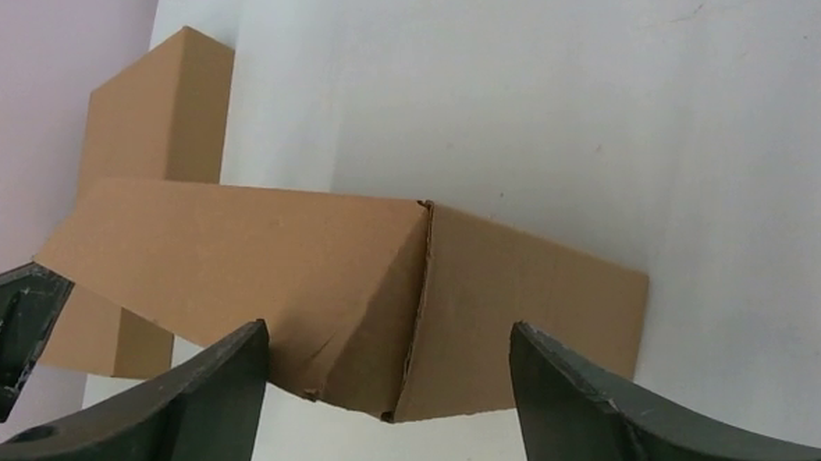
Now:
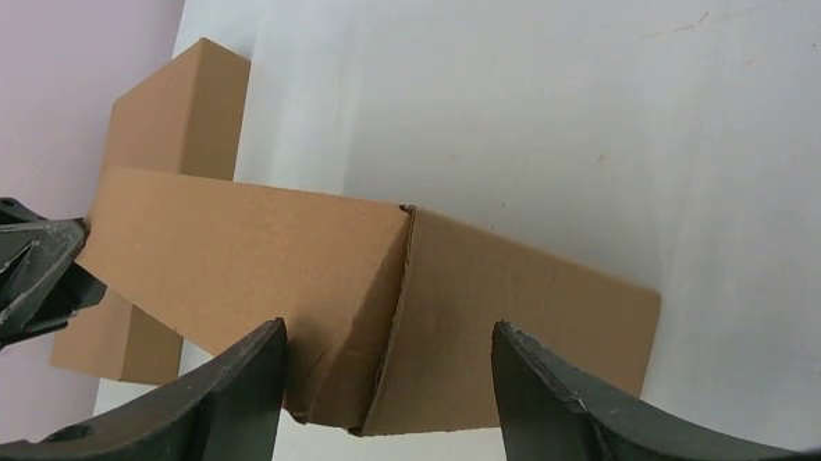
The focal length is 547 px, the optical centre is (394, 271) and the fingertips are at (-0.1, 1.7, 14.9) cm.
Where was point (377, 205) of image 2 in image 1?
[395, 202]
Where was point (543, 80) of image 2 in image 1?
[538, 73]
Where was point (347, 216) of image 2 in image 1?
[363, 213]
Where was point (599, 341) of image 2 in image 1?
[599, 326]
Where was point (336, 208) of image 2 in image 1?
[351, 206]
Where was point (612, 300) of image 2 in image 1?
[610, 286]
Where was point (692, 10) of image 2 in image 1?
[686, 2]
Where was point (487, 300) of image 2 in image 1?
[499, 288]
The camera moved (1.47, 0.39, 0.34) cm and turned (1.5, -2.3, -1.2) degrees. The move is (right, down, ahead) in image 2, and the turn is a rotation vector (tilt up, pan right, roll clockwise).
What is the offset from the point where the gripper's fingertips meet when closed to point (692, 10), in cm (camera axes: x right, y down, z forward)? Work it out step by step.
Match in image 1: (686, 2)
Lens distortion: small
Corrected for the turn = (686, 2) rotated by (-1.5, 2.3, 1.2) degrees = (717, 20)
Disparity in x = 717 - 692 = 25 px
Pixels from centre = 717 - 394 = 323 px
Depth = (focal length × move right - pixels from centre × move ahead) / disparity = (547 × 1.47 - 323 × 0.34) / 25 = (804.09 - 109.82) / 25 = 694.27 / 25 = 27.8 cm
Right of the camera ≈ 15.4 cm
Down from the camera ≈ -13.5 cm
From the fingertips = (right, down, depth) - fingertips = (15.4, -13.5, 27.8) - (-0.1, 1.7, 14.9) = (15.5, -15.2, 12.9) cm
Would closing now pinch that exact spot? no
